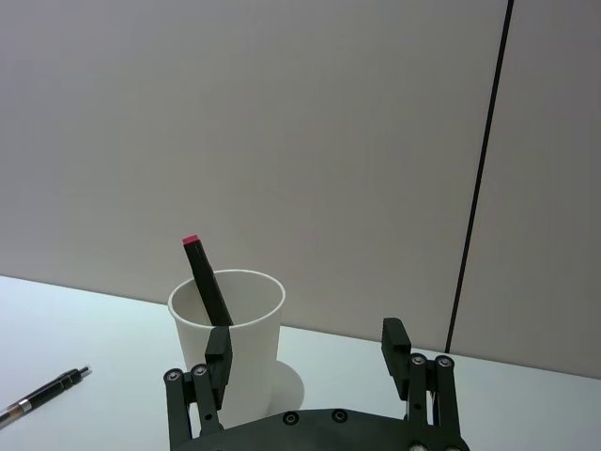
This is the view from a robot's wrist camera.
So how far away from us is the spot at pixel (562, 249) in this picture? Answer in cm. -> Approximately 32.3 cm
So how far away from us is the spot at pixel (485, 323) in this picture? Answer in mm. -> Approximately 367 mm
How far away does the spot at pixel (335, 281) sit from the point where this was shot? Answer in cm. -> Approximately 40.1 cm
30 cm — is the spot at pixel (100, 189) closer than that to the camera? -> No
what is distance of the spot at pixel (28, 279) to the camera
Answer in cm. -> Approximately 54.4 cm
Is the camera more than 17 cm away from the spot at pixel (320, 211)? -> Yes
